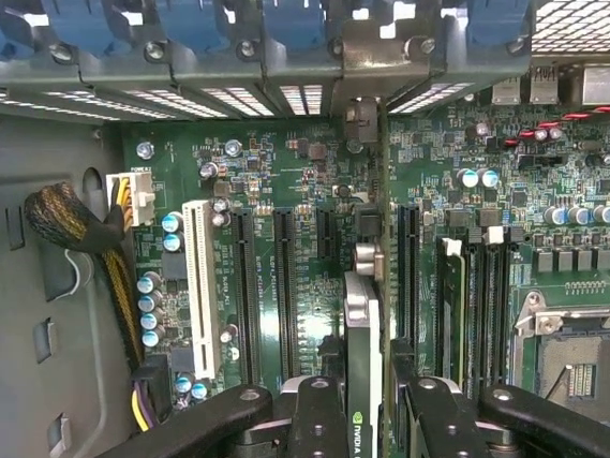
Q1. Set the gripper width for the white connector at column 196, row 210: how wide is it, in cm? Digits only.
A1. 1.2

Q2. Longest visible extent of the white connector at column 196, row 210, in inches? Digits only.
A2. 3.4

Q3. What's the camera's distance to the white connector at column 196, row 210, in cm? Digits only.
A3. 19.3

